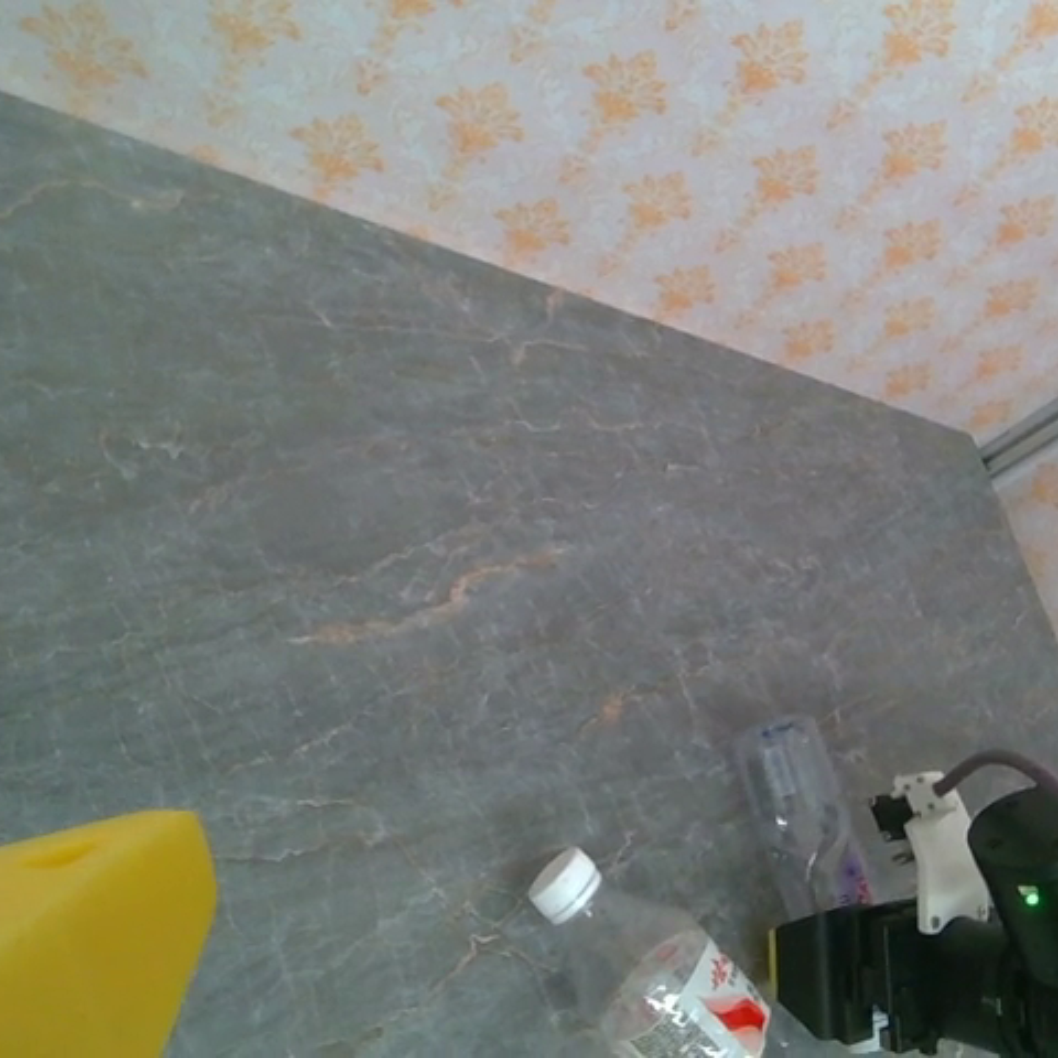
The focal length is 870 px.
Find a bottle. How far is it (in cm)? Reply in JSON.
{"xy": [666, 997], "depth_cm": 37.8}
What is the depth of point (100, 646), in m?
0.372
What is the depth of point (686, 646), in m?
0.571
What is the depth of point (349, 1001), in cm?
36.2
